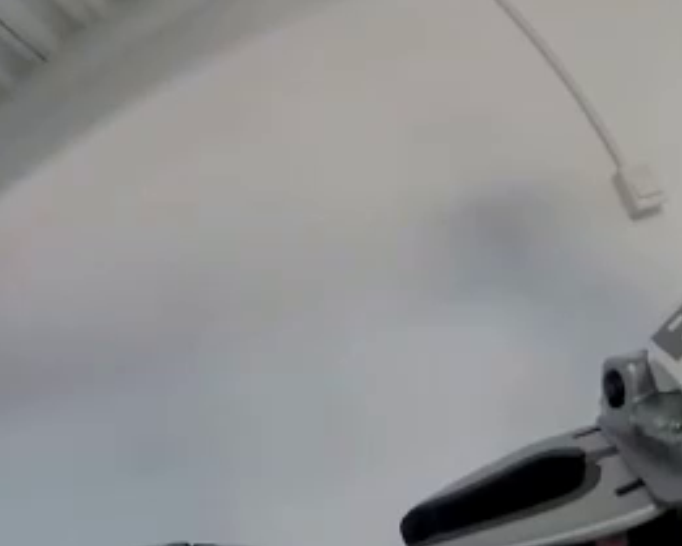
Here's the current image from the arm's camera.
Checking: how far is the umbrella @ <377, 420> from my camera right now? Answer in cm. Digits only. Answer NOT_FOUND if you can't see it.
NOT_FOUND

